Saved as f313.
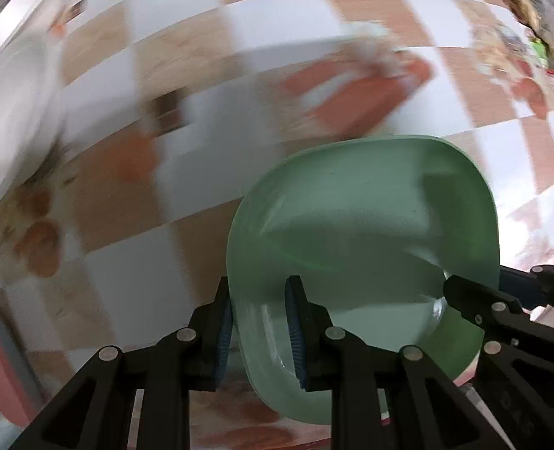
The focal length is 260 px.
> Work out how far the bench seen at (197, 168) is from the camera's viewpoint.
0.136 m
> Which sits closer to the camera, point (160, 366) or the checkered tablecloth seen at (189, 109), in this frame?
Point (160, 366)
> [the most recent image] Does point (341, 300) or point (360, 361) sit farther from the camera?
Point (341, 300)
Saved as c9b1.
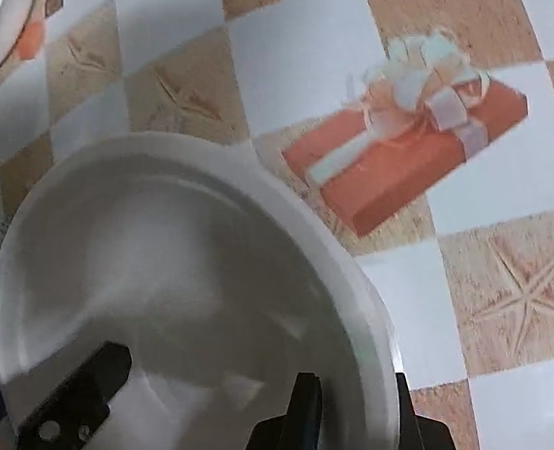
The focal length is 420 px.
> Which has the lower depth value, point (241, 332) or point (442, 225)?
Point (241, 332)
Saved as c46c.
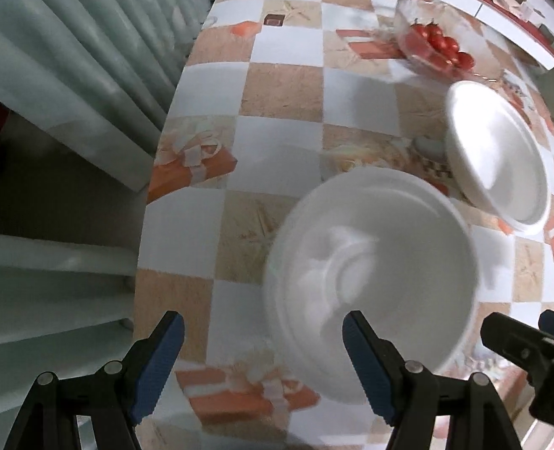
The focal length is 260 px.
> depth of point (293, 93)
0.199 m
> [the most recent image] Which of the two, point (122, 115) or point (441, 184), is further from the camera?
Point (122, 115)
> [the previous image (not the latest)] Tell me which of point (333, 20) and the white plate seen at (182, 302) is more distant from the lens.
Point (333, 20)
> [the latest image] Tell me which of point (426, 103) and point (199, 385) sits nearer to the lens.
Point (199, 385)
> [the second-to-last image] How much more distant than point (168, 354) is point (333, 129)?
0.029 m
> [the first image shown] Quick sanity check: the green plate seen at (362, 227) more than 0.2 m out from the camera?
No
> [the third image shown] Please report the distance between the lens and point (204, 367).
0.163 m
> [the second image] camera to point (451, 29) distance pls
0.161 m
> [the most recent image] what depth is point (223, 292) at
0.173 m
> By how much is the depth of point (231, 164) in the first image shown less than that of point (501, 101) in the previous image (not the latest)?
0.020 m
